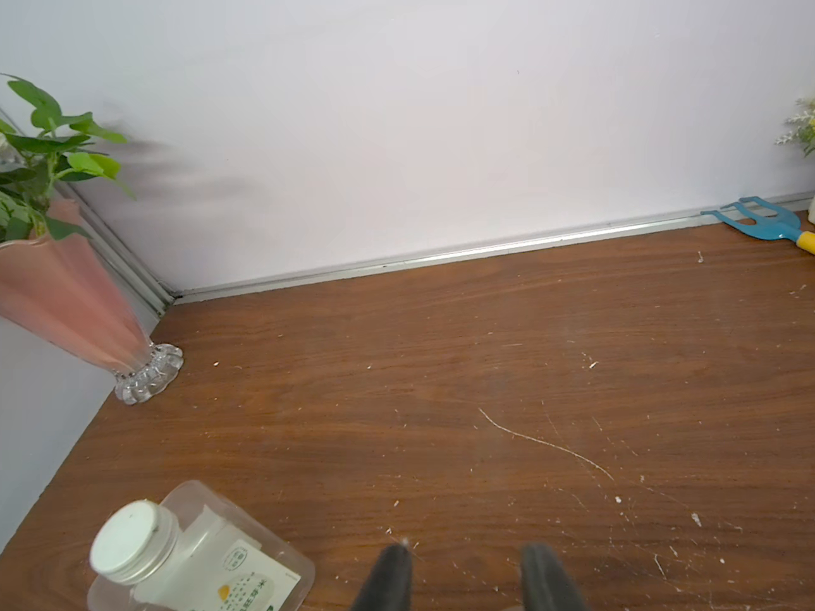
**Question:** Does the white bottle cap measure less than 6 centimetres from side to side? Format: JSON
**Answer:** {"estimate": true}

